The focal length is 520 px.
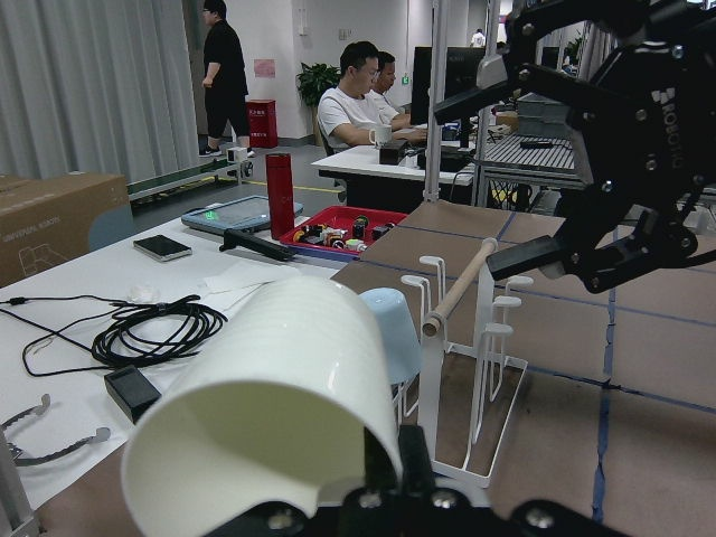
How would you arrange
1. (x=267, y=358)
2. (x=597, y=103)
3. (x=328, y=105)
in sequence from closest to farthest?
(x=267, y=358) < (x=597, y=103) < (x=328, y=105)

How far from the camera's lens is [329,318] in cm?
17.8

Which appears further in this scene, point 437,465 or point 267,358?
point 437,465

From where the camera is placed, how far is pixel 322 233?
130.3cm

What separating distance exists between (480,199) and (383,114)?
113.6 centimetres

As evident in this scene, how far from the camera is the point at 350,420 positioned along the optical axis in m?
0.188

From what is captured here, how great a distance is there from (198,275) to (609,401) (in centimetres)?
86.3

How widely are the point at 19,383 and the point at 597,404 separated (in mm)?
831

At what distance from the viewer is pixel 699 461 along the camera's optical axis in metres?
0.548

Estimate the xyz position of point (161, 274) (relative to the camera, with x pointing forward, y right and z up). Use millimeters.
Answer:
(1163, -446, -9)

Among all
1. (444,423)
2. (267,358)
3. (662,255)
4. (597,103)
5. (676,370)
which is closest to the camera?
(267,358)

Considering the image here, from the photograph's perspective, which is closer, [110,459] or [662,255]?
[662,255]

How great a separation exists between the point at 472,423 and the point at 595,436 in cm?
16.0

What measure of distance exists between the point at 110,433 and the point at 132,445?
0.627 metres

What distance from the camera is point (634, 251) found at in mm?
274

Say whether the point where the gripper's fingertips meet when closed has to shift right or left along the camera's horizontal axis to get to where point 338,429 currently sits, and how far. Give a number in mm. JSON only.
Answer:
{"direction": "left", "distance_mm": 21}

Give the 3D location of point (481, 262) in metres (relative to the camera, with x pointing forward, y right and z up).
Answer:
(0.599, 0.139, 0.010)

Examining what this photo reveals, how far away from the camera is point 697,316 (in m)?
0.837

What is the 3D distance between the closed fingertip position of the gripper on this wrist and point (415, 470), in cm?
3.2

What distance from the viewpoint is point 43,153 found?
344.4cm

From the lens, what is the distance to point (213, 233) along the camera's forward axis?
139.7 cm

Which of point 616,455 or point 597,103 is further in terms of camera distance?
point 616,455

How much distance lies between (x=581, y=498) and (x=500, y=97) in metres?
0.420

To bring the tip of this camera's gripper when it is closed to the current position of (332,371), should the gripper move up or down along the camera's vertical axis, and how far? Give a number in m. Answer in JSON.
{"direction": "up", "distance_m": 0.029}

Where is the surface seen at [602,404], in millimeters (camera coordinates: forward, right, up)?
(635, 296, -164)

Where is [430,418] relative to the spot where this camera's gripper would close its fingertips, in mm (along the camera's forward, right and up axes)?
(352, 56, -89)

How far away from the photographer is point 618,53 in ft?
0.756
